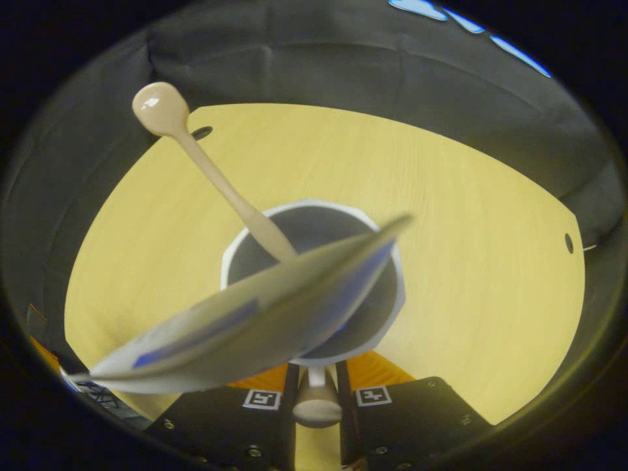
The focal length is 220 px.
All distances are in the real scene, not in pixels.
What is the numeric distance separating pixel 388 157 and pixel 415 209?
0.110m

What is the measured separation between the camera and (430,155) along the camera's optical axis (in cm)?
29.7

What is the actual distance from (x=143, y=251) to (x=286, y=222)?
25.2 centimetres

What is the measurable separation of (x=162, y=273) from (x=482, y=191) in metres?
0.492

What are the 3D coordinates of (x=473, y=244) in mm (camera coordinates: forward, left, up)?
(219, -212, -12)

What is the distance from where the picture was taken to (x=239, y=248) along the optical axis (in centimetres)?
9.2

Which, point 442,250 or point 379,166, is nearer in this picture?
point 442,250

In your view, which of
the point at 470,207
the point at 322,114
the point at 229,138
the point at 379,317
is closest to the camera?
the point at 379,317

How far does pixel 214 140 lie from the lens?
1.049 ft

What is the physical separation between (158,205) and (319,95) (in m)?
0.420

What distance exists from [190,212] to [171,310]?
14.5cm

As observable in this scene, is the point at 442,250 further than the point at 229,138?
No

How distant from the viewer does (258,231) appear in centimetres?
9.5

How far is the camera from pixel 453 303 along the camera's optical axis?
0.187 meters

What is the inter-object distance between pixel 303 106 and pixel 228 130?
169 mm

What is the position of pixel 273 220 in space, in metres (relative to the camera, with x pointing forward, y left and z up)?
(0.103, 0.020, 0.008)

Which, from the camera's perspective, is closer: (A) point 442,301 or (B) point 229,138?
(A) point 442,301

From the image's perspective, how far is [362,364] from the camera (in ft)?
0.314

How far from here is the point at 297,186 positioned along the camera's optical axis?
26.3 centimetres

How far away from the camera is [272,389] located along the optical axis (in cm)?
7.4

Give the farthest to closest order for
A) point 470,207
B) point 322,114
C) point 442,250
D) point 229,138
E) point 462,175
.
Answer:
1. point 322,114
2. point 229,138
3. point 462,175
4. point 470,207
5. point 442,250

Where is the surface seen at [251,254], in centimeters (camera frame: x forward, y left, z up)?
(10.0, 3.1, -1.1)

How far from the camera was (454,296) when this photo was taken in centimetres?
19.2
